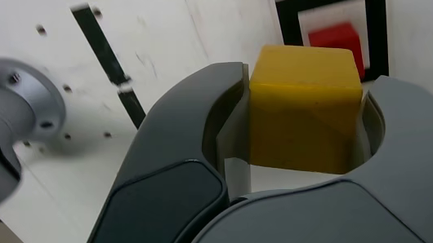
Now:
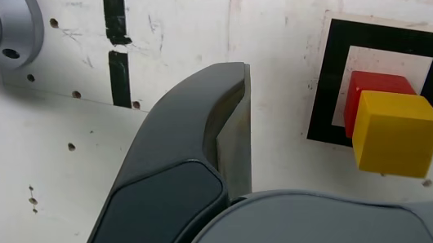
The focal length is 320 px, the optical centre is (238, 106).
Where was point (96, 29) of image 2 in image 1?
[101, 80]
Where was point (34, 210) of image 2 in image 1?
hidden
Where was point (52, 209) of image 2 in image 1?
hidden
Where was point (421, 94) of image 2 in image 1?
[368, 27]
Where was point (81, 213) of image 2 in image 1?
hidden
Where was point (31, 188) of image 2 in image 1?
hidden
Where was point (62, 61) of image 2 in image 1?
[85, 114]
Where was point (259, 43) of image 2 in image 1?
[228, 40]
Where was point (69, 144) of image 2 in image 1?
hidden
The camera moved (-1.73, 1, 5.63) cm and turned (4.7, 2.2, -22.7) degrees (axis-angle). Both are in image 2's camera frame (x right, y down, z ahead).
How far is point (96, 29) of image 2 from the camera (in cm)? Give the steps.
In image 1: (101, 80)
Lens distortion: small
With the camera's turn undone = (101, 80) rotated by (-4.7, -2.2, 22.7) degrees = (104, 52)
Parallax in y = 52 - 29 = 23 px
Pixels from centre = 52 - 106 = -54 px
Depth = (focal length * move down - pixels from centre * move ahead) / parallax = (320 * 1 - (-54) * 5.63) / 23 = (320 - (-304.02)) / 23 = 624.02 / 23 = 27.1 cm
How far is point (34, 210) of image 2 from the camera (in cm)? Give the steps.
In image 1: hidden, so can't triangulate
Depth by eye ~ 39.5 cm
